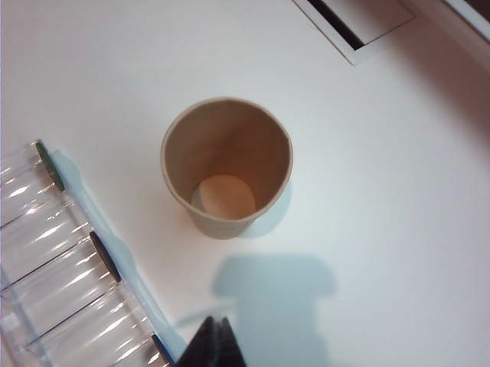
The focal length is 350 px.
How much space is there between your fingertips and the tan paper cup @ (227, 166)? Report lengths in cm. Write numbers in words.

eighteen centimetres

